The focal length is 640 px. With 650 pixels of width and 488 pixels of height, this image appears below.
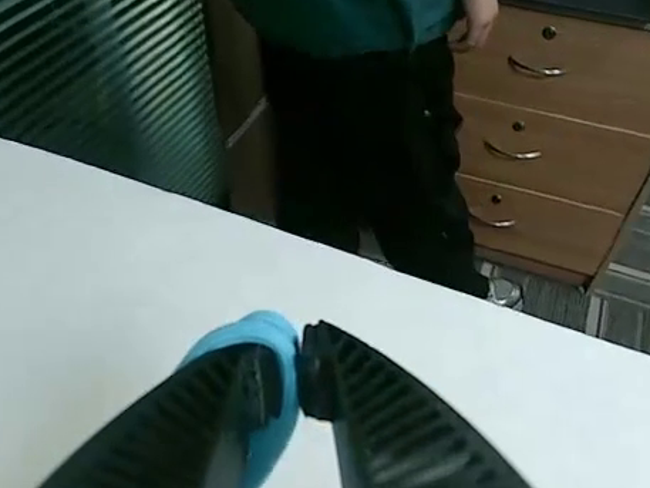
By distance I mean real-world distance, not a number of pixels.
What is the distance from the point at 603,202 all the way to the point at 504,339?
1.095 meters

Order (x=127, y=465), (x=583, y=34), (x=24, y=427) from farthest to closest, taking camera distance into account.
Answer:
(x=583, y=34)
(x=24, y=427)
(x=127, y=465)

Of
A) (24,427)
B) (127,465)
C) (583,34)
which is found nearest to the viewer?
(127,465)

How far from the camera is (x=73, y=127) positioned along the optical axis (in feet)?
3.330

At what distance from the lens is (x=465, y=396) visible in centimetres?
43.2

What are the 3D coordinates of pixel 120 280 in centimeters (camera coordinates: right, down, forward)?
(-16.0, 2.9, 49.9)

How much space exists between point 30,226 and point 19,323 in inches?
3.77

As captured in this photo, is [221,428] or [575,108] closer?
[221,428]

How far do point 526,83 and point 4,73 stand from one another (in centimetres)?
95.0

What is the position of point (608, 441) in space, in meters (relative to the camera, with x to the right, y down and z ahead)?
(0.178, 0.124, 0.412)

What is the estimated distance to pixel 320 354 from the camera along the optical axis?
133 mm

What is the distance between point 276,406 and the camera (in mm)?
136

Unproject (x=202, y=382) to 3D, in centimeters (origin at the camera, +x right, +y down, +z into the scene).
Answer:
(-2.2, 2.5, 11.7)

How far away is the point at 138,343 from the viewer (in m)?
0.466

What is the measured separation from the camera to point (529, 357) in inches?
17.84

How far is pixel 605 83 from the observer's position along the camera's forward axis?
123.9 cm

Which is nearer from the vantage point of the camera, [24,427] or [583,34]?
[24,427]

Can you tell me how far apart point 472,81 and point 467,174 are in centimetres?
25.0

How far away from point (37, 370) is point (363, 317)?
0.234 meters

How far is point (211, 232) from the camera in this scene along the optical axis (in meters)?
0.538

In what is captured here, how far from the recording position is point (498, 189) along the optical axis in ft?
4.961

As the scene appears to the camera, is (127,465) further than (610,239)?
No

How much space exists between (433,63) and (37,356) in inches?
28.31
